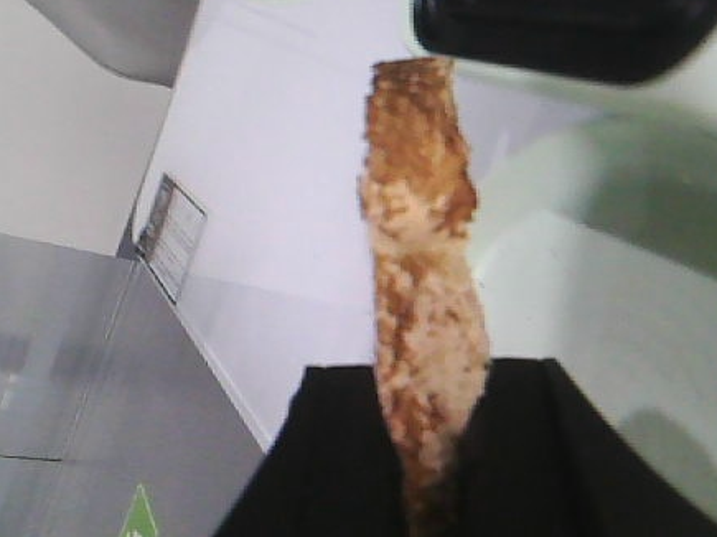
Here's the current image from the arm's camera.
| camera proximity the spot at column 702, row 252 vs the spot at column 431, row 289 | spot at column 431, row 289 |
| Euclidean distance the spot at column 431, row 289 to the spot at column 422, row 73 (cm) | 3 |
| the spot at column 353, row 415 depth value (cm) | 10 |
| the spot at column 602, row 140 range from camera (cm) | 24 |
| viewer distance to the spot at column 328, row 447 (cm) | 10 |
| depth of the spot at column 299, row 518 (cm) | 9 |
